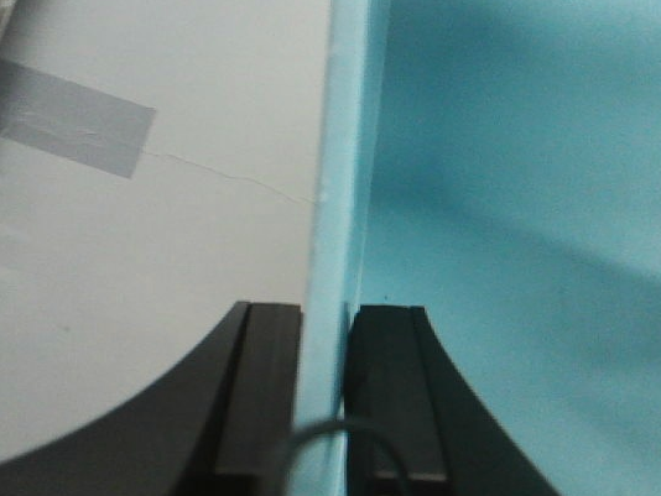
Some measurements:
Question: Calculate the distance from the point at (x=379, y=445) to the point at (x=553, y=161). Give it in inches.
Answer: 5.3 in.

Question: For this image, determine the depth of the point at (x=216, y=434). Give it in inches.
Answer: 3.1 in.

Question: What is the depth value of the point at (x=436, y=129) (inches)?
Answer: 7.5 in.

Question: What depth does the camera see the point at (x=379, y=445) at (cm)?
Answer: 7.6 cm.

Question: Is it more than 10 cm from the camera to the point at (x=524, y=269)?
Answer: Yep.

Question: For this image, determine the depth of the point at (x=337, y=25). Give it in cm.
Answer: 9.4 cm.

